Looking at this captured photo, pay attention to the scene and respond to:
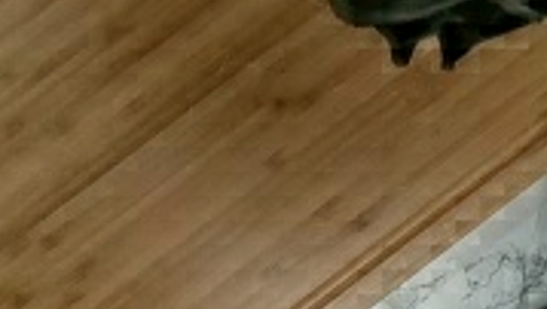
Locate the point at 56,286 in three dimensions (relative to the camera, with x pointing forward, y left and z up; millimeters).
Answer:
(469, 109, -66)

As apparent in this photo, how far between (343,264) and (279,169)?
58 millimetres

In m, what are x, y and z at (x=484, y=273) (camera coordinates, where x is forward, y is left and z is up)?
(0.484, -0.109, -0.061)

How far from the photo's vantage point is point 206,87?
0.480 m

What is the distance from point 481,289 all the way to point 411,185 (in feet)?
0.218

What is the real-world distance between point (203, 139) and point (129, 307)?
0.092m

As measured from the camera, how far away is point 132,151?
47.6 cm

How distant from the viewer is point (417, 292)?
0.484 m

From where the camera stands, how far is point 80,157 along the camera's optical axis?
47.6cm

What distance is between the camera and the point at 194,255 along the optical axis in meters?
0.470

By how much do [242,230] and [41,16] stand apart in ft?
0.494

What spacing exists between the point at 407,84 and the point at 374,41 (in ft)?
0.091

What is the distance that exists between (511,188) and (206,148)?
0.154 m

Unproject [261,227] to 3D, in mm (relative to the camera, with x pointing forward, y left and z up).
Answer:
(472, 6, -37)

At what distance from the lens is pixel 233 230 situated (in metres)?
0.472

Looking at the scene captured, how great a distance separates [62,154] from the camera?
18.76 inches

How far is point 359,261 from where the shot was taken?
470 mm

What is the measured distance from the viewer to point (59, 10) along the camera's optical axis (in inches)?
19.12
